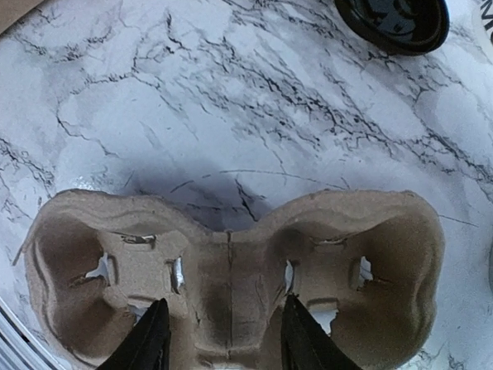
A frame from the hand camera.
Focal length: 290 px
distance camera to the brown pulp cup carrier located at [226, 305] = 9.5 cm
